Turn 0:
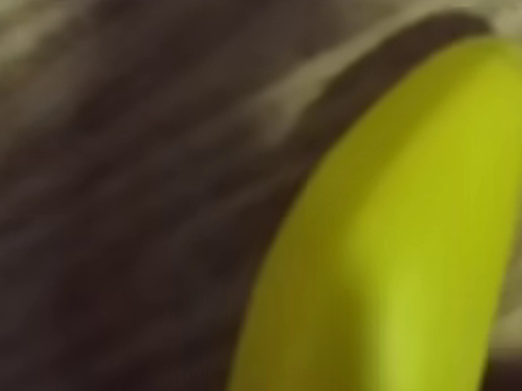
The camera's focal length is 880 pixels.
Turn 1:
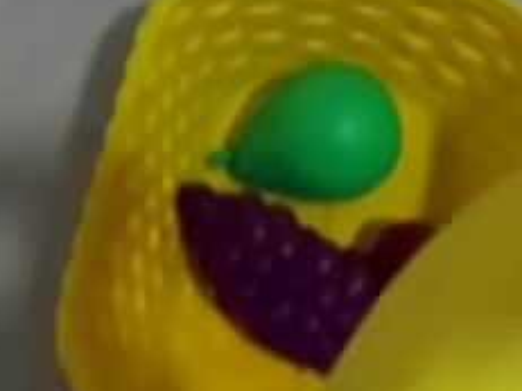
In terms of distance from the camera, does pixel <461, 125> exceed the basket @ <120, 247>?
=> Yes.
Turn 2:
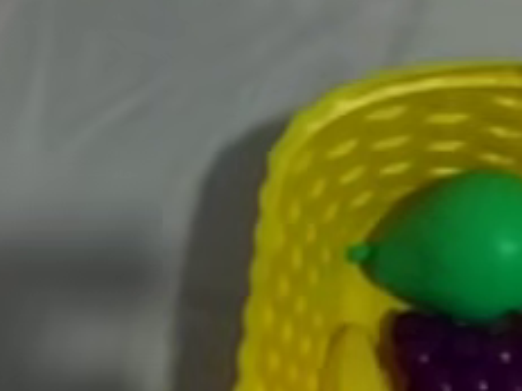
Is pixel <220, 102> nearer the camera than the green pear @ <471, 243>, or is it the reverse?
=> green pear @ <471, 243>
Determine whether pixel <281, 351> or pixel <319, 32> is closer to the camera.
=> pixel <281, 351>
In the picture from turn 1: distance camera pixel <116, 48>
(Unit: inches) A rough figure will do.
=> 20
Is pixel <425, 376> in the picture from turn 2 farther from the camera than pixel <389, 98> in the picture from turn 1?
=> No.
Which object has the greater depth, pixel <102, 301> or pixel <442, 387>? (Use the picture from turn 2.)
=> pixel <102, 301>
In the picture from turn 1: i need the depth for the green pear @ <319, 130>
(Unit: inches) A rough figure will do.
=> 17
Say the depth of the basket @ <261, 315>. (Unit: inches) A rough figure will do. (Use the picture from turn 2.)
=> 13
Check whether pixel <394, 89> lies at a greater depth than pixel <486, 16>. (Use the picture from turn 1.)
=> Yes.
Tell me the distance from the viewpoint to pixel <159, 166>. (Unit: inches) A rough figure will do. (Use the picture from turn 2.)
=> 18
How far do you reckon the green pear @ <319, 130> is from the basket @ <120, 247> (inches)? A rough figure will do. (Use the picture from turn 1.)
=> 4
